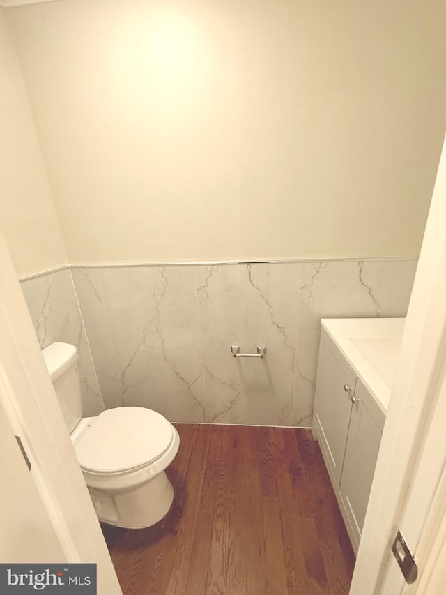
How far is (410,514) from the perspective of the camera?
0.38 metres

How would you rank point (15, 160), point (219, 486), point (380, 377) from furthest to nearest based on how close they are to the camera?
point (219, 486) > point (15, 160) > point (380, 377)

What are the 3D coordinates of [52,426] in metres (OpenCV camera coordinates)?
(-0.33, 0.25, 0.50)

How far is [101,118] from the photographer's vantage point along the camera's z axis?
117 cm

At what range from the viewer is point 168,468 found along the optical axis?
1.46 metres

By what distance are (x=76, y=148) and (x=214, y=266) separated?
0.86 metres

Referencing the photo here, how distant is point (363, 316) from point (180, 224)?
1.10 m

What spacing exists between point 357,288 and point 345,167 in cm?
60

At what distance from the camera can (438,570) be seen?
0.35 metres

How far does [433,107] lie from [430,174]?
26cm

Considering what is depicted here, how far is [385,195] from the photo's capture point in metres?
1.20

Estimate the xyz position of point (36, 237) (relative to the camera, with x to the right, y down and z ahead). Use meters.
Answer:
(-0.89, -0.29, 1.22)

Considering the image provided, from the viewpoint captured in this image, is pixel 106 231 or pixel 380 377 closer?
pixel 380 377

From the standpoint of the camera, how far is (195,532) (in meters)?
1.16

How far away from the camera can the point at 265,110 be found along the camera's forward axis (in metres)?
1.12

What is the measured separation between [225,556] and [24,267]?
1.52m

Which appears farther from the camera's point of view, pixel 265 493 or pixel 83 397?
pixel 83 397

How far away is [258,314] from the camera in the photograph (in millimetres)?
1430

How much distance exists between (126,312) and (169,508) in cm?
101

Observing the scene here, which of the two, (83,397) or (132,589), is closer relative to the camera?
(132,589)

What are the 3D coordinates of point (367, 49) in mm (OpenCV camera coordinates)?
(572, -982, 1018)

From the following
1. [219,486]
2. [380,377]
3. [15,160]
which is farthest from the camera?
[219,486]

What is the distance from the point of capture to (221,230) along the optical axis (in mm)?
1307
